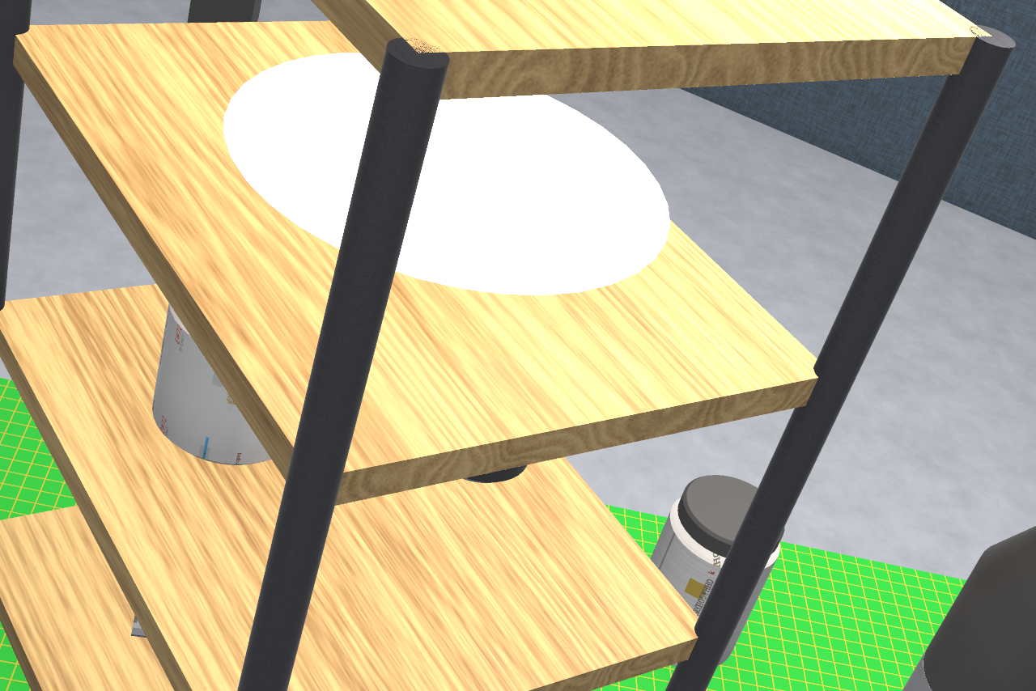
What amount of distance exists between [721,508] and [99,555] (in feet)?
1.343

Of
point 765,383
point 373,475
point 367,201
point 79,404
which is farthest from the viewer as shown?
point 79,404

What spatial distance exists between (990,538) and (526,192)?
183.0 cm

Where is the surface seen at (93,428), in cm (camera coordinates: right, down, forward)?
(-22.8, 4.5, 83.9)

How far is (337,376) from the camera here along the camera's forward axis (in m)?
0.543

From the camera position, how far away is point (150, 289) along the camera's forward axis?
37.55 inches

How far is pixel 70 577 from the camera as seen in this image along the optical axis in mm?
988

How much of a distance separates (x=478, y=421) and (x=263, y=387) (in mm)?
88

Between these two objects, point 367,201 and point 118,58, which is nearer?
point 367,201

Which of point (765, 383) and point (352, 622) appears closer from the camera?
point (765, 383)

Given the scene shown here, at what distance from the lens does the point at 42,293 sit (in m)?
2.307

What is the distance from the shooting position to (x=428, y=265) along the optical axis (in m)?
0.707

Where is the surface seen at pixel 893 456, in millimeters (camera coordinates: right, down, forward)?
(611, 181, 2541)

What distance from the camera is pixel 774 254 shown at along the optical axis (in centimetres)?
299.7

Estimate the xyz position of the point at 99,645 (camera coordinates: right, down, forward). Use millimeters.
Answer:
(-255, 183, 950)

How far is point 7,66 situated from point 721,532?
52.6 centimetres

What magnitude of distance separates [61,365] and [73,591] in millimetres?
179

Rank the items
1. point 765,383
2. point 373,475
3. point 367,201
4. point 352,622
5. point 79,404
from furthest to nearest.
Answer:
point 79,404, point 352,622, point 765,383, point 373,475, point 367,201

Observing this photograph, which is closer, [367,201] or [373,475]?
[367,201]

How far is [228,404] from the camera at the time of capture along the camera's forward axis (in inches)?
31.97

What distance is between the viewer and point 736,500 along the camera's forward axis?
1.057 meters

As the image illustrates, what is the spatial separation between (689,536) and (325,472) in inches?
20.10

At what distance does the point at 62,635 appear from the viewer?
0.948m
